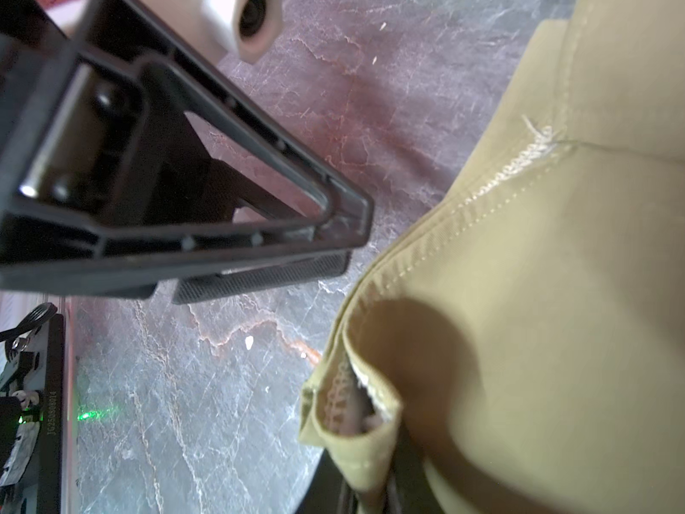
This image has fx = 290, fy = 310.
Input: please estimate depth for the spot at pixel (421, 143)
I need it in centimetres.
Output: 14.7 centimetres, roughly.
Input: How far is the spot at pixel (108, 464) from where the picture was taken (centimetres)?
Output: Roughly 19.2 centimetres.
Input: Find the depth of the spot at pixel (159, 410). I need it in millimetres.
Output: That's 184 millimetres.
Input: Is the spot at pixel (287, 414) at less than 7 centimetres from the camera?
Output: No.
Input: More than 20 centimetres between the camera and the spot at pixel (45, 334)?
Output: Yes.
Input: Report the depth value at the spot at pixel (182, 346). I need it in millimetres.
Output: The depth is 193 millimetres.
